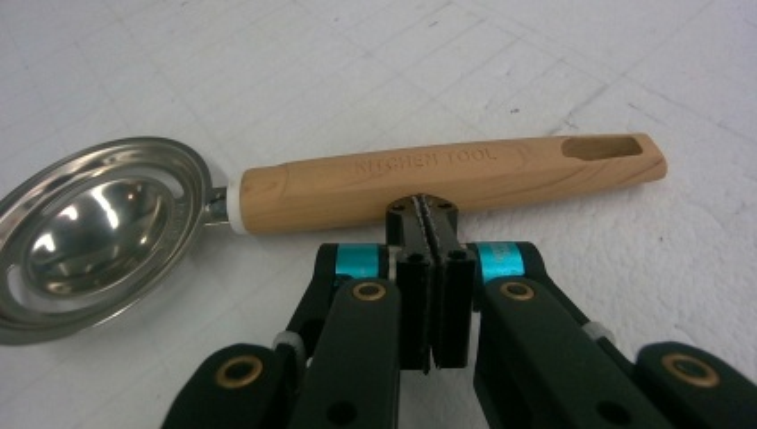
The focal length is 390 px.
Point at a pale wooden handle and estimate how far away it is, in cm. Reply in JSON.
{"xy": [327, 192], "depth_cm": 10.8}
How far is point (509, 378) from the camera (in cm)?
6.2
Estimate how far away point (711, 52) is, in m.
0.134
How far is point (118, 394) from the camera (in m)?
0.098
